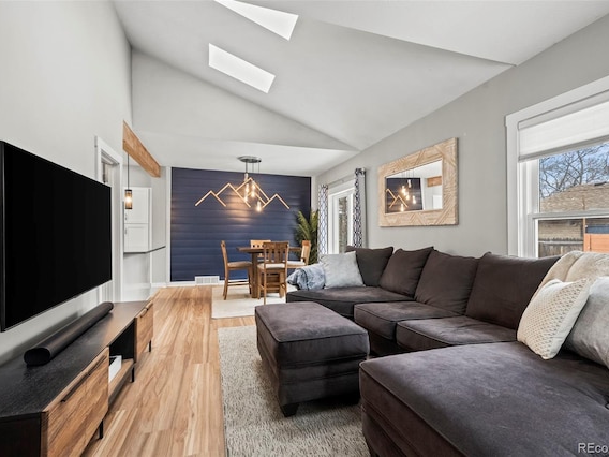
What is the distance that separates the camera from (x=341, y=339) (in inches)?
77.1

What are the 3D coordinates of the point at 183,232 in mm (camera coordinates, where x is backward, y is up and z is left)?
(-6614, -80, 2541)

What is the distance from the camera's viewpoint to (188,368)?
8.44 feet

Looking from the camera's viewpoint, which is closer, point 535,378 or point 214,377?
point 535,378

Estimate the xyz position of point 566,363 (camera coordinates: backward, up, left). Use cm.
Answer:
(-142, -61, -119)

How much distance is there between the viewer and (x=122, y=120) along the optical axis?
3743 mm

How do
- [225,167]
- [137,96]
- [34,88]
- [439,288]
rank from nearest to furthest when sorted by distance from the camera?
[34,88], [439,288], [137,96], [225,167]

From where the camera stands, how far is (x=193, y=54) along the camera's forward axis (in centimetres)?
398

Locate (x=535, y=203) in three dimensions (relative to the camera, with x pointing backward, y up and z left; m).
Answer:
(-2.51, 0.20, -1.85)

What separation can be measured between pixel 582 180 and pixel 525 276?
83 cm

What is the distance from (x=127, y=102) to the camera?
397 cm

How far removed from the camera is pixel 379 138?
14.8ft

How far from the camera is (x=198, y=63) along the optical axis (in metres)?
4.17

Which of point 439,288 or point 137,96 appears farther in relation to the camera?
point 137,96

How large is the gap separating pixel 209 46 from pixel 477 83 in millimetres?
3003

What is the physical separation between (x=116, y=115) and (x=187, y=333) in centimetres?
254

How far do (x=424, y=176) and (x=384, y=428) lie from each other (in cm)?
297

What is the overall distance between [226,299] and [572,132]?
4.73 metres

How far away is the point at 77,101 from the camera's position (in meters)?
2.46

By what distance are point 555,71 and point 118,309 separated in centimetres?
384

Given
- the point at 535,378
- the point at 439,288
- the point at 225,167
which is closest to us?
the point at 535,378

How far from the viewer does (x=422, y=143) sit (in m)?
3.67

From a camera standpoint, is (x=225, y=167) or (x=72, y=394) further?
(x=225, y=167)
